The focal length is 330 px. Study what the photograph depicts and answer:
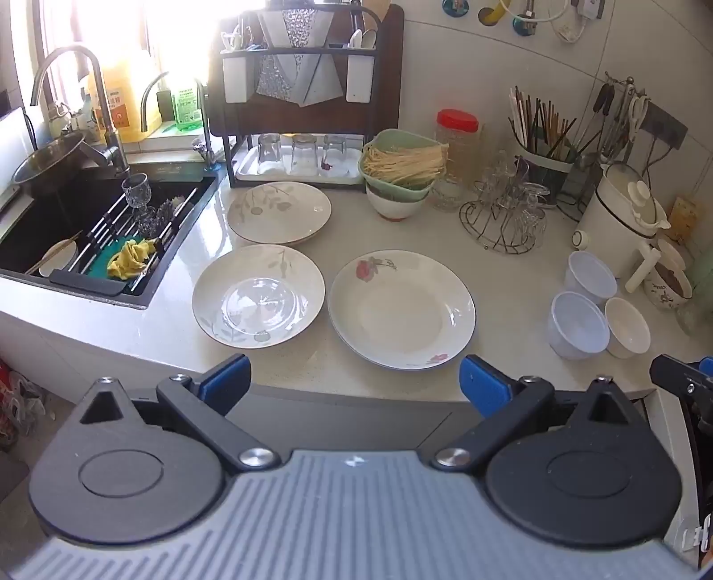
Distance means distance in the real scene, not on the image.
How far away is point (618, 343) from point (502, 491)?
0.53m

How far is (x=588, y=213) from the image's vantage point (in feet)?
1.87

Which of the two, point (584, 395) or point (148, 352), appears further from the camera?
point (148, 352)

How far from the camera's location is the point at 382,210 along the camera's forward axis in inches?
22.74

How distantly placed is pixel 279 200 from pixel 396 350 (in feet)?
1.21

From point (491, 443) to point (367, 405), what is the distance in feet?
1.15

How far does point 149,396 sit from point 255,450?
0.156ft

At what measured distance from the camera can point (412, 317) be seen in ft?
1.50

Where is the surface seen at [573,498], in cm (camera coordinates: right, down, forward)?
(3.9, 3.9, 4.0)

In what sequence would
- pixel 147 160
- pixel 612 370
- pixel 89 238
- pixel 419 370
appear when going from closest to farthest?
pixel 419 370
pixel 612 370
pixel 89 238
pixel 147 160

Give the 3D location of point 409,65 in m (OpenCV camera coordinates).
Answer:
(0.114, -0.453, 0.595)

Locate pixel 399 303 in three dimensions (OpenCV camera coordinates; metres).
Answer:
(0.062, 0.034, 0.474)

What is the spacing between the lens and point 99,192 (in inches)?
27.88

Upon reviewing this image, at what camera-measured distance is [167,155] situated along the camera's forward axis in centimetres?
74.8

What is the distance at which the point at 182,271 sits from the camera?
19.25 inches

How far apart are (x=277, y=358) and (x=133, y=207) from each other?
562 mm

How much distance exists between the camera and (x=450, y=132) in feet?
1.98

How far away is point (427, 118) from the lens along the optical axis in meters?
0.68

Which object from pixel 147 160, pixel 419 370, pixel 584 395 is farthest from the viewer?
pixel 147 160

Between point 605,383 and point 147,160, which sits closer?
point 605,383

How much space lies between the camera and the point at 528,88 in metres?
0.59

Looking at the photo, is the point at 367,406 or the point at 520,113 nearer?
the point at 367,406

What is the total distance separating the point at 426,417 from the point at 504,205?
42.8 centimetres
